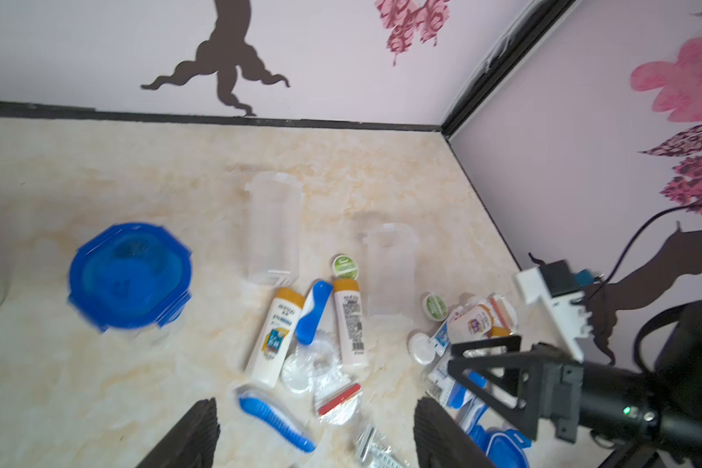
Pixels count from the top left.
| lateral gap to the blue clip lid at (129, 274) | 15 cm left |
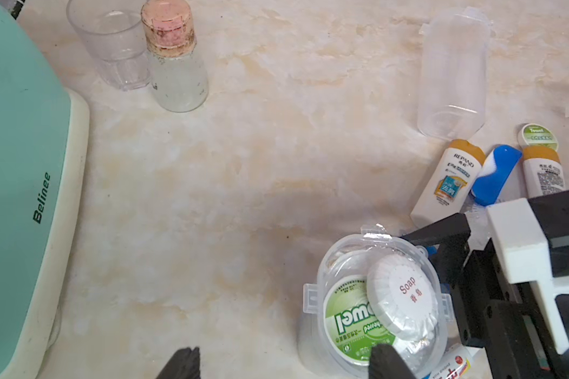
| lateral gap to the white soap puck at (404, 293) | 7 cm right |
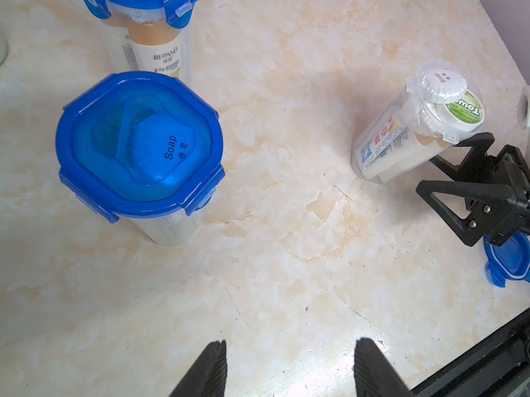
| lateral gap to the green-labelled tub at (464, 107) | 17 cm right |
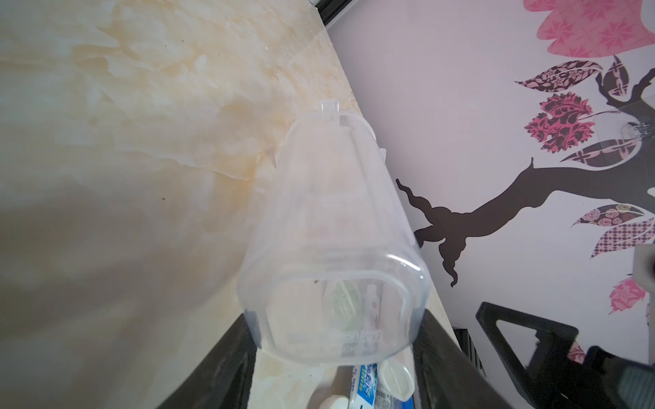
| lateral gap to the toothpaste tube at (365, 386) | 3 cm right |
